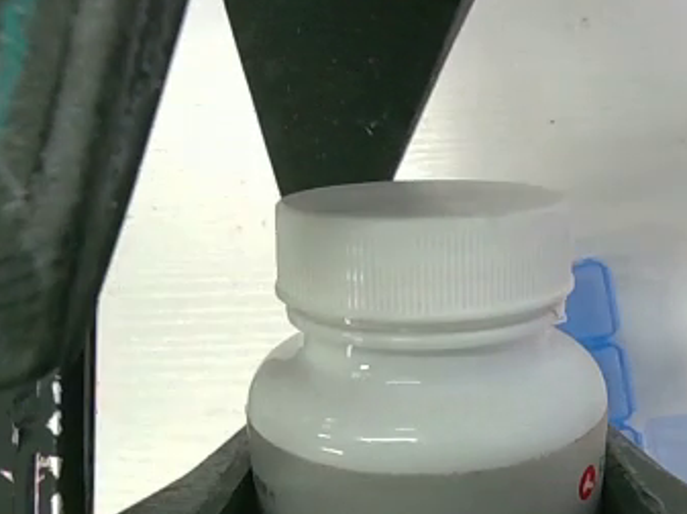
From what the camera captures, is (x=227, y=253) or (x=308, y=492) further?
(x=227, y=253)

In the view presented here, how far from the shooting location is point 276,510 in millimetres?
100

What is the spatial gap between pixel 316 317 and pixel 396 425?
0.052ft

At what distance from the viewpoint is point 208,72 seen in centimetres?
32.8

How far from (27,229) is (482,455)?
0.05 metres

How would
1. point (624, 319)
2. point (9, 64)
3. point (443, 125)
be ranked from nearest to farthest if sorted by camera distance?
1. point (9, 64)
2. point (624, 319)
3. point (443, 125)

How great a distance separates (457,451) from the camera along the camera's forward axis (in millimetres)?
87

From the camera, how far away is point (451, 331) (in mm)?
89

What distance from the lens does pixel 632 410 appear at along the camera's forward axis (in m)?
0.25

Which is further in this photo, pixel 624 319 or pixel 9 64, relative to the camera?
pixel 624 319

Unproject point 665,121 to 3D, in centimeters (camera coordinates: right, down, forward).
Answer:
(11.7, -5.0, 28.3)

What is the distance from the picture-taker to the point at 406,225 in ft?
0.29

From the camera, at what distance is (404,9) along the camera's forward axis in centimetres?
14.2

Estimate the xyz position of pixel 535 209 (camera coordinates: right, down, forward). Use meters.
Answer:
(0.022, -0.006, 0.091)

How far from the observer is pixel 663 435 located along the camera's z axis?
0.805 ft

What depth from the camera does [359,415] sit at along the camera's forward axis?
91 mm

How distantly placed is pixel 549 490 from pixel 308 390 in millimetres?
31

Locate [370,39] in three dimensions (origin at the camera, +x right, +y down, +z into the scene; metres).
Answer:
(0.005, -0.038, 0.145)

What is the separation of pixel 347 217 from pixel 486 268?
0.055 feet

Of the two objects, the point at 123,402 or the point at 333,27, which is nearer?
the point at 333,27

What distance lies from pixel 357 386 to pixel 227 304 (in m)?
0.23

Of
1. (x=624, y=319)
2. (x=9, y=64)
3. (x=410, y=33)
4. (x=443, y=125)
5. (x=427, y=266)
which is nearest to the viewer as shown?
(x=9, y=64)

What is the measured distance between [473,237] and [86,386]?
0.878ft
